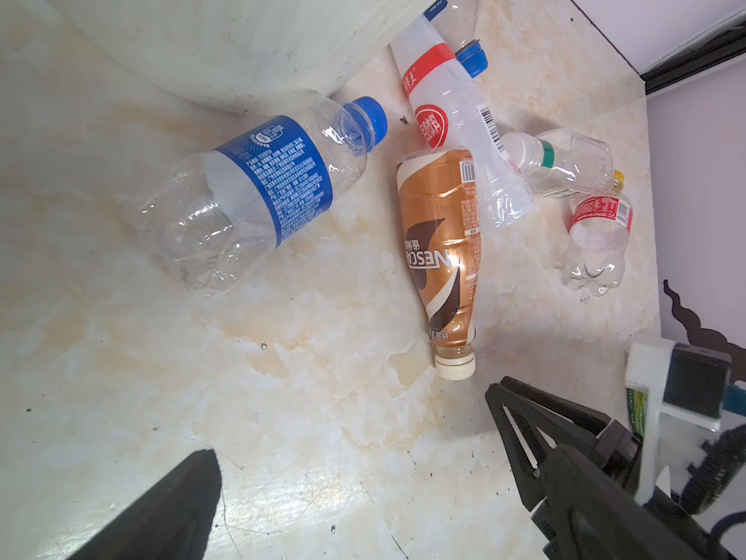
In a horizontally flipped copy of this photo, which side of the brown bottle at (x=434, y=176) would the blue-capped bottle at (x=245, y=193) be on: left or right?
right
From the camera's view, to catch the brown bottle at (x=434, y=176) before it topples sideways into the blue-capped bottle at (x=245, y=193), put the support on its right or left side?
left
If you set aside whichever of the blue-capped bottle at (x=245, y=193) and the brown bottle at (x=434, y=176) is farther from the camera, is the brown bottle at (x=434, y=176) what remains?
no
